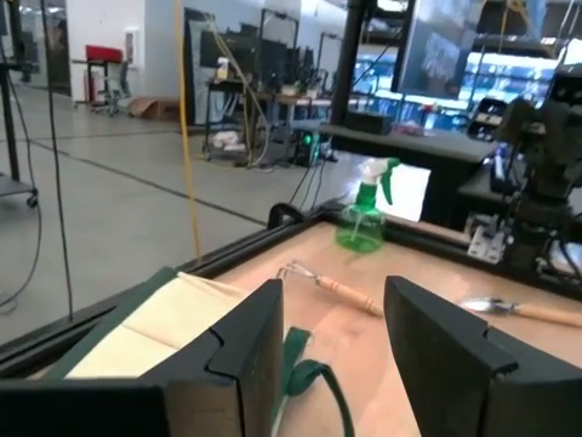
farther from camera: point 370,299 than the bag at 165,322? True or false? true
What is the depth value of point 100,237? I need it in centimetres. That's 250.1 cm.
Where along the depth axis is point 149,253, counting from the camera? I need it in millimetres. I'd say 2401 mm.
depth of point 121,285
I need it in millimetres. About 2012 mm from the camera.
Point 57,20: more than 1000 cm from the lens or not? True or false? false
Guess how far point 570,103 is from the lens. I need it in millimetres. Estimated at 464 mm.
